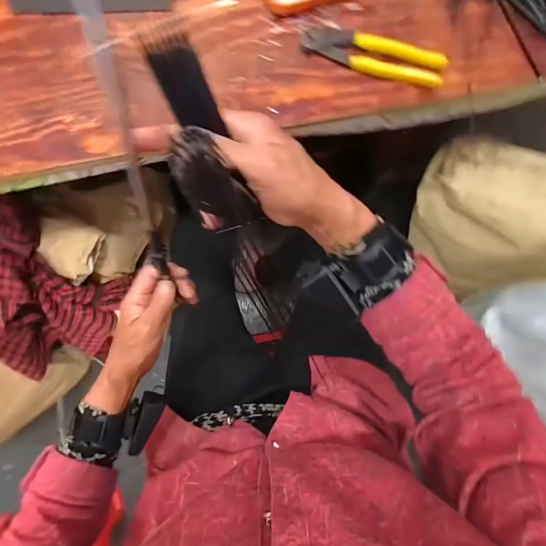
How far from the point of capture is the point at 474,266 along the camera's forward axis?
27.99 inches

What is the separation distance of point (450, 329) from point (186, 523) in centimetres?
26.4

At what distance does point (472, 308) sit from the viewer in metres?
0.67

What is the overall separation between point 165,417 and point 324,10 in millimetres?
561

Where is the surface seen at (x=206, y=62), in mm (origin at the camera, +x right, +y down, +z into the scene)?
(-79, -251, 381)

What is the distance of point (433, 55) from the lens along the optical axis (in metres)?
0.37

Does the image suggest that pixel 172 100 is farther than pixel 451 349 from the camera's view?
No

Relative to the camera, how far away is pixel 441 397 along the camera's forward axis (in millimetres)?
282

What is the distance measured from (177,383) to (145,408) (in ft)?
0.30

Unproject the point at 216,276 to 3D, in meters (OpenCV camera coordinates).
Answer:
(-0.092, 0.005, 0.524)

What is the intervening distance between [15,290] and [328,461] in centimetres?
60.8

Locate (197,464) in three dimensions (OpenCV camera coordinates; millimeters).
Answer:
(-87, 220, 369)

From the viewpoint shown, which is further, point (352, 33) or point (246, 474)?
point (352, 33)

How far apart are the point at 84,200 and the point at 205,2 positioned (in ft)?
1.91

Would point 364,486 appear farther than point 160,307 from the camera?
No

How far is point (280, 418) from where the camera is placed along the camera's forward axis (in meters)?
0.35

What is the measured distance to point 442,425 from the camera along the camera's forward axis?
10.51 inches

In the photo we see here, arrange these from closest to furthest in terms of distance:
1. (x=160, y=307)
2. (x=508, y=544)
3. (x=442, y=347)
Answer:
(x=508, y=544) < (x=442, y=347) < (x=160, y=307)

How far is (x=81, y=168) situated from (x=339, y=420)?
434 mm

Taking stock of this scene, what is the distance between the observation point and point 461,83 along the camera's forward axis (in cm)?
37.7

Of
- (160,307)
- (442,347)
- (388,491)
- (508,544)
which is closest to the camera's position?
(508,544)

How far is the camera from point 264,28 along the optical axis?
0.39m

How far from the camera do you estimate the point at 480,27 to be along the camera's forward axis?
0.39m
